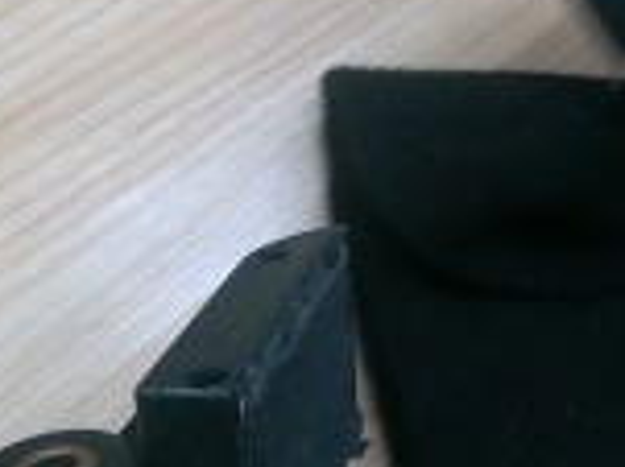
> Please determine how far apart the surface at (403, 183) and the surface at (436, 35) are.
Roughly 0.051 metres.
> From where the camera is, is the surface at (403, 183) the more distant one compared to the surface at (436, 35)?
nope
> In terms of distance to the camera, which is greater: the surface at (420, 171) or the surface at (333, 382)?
The surface at (420, 171) is farther.
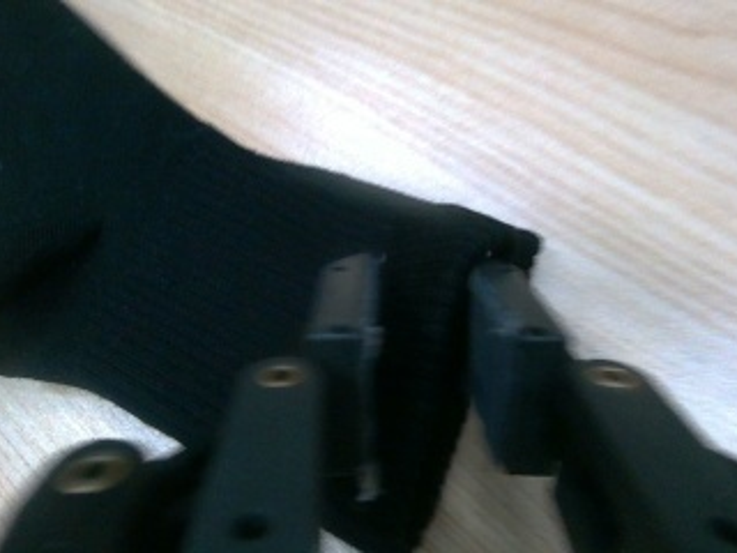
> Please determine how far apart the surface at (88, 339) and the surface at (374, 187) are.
Roughly 0.083 metres.
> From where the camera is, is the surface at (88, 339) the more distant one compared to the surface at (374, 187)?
nope
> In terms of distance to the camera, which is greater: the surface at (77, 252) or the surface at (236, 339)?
The surface at (77, 252) is farther.
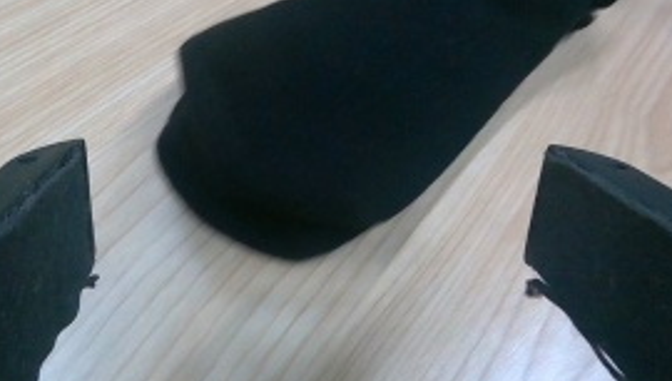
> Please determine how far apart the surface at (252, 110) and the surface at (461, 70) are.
Roughly 0.077 metres.
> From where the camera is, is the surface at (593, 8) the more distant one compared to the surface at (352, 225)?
yep
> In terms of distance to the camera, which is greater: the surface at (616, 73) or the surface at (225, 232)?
The surface at (616, 73) is farther.
